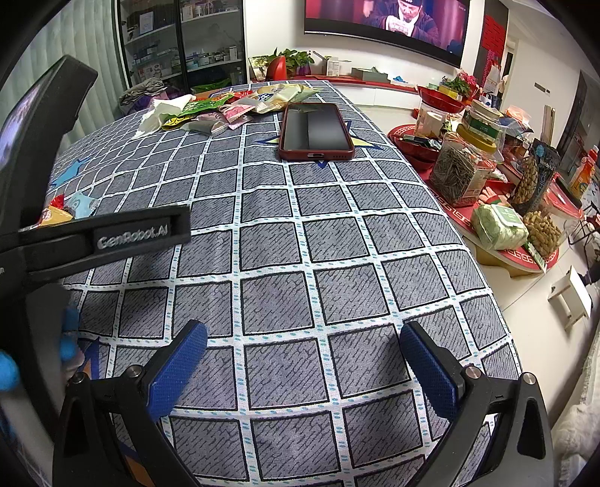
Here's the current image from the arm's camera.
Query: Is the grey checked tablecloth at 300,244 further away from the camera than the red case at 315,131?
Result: no
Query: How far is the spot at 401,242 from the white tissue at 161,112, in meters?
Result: Looks like 0.376 m.
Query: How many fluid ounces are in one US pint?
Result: One US pint contains 16 US fluid ounces.
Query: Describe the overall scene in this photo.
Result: This is an indoor room with a large table covered in a grey cloth with a light grid pattern. A dark phone-like object and some colourful packets rest on the table, and a cluttered side table with jars and bags of food stands to the right. A gripper reaches in from the bottom of the view, with plants and a screen in the background.
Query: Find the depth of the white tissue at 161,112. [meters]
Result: 0.260 m from the camera.
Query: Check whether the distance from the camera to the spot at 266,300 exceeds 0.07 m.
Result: yes
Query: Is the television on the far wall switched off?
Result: No, its screen is lit and showing a picture.
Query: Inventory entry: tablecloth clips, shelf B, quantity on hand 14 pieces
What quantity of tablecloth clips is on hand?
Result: 14 pieces
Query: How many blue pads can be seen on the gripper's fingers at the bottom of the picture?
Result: There are two blue pads, one on each finger.
